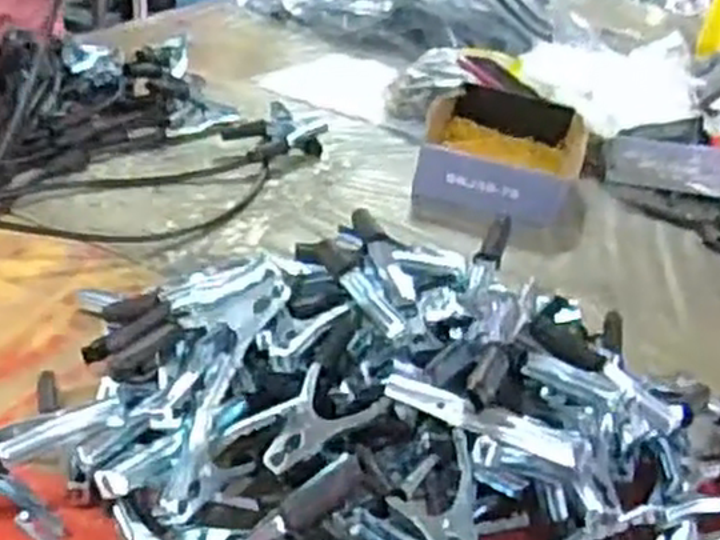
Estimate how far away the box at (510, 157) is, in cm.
133.0
